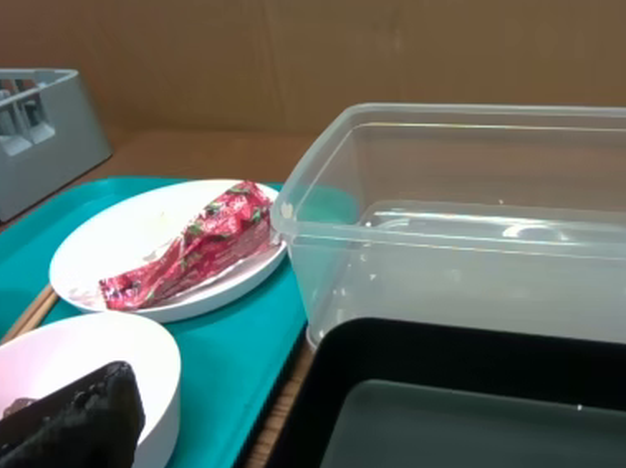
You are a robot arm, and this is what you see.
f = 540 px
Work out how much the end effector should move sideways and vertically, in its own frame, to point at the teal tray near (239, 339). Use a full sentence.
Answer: Move the gripper 10.5 cm to the left and 16.5 cm down.
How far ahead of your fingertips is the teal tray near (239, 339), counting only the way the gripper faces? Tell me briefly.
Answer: It's 21.4 cm.
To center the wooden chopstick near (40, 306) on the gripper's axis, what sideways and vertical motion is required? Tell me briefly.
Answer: Move 26.1 cm to the left and 16.4 cm down.
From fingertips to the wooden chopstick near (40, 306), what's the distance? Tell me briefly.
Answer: I estimate 39.5 cm.
